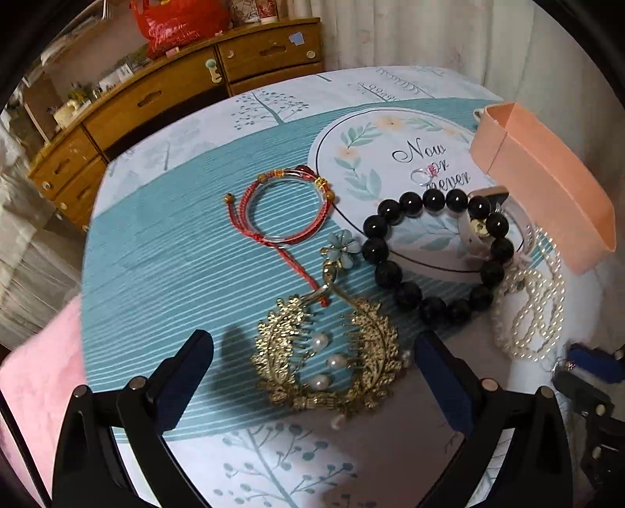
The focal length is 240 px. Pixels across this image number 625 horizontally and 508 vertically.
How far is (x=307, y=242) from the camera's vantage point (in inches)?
5.67

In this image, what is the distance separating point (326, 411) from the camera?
101 millimetres

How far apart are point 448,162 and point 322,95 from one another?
6.72 inches

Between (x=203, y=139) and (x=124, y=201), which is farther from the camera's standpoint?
(x=203, y=139)

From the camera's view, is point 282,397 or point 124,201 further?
point 124,201

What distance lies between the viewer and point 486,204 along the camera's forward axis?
11.1cm

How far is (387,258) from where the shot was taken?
13.5 cm

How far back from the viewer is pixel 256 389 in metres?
0.108

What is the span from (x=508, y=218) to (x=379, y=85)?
23.9cm

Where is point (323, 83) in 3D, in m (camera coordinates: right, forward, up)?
(0.017, 0.257, 0.246)

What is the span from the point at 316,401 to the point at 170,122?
0.861m

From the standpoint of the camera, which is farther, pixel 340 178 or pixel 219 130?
pixel 219 130

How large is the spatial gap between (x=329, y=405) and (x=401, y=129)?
0.230m

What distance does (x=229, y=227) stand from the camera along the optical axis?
0.508ft

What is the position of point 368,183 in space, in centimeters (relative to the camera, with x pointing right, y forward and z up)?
(4.1, 16.2, 5.8)

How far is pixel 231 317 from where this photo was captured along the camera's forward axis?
0.127 m

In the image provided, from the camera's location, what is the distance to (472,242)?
0.123 metres

